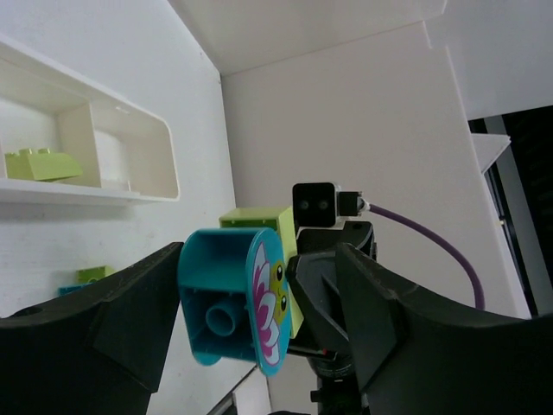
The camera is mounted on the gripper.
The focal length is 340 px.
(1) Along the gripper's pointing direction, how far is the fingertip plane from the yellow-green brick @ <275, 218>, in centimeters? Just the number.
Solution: 1.3
